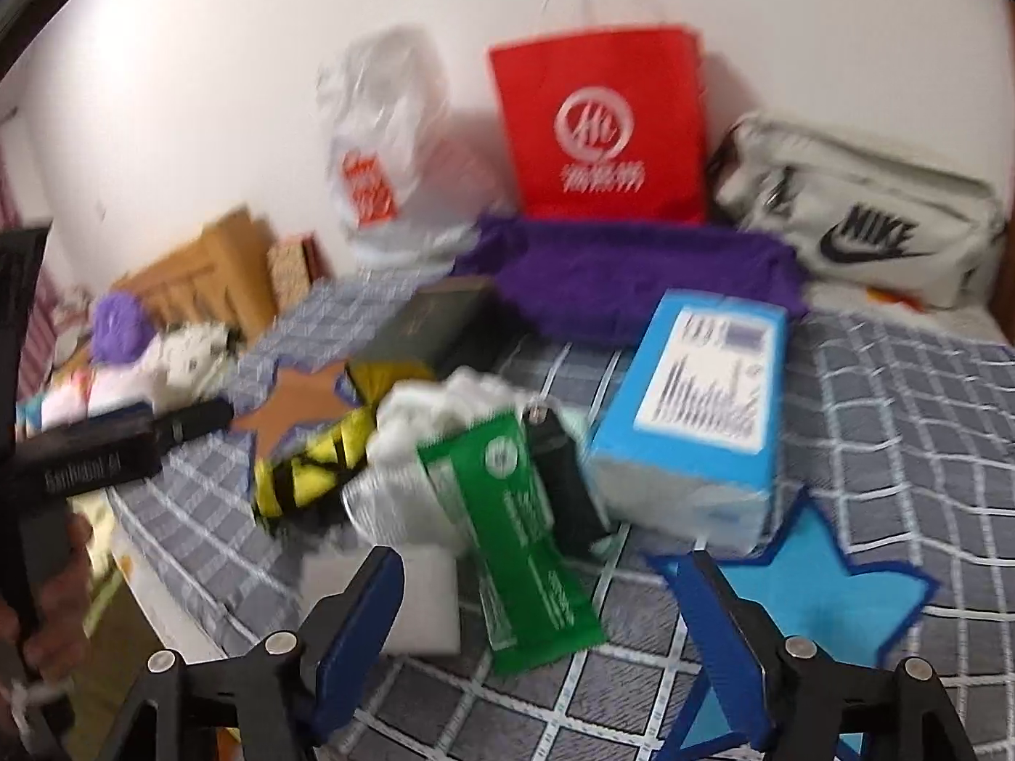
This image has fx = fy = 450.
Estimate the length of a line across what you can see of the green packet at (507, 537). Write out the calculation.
True size ≈ 12.1 cm
Opposite edges: (468, 430), (552, 660)
Apparent size = √((552 − 468)² + (660 − 430)²) = 245 px
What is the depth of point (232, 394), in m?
0.41
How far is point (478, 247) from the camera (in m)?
0.48
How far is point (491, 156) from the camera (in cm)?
57.0
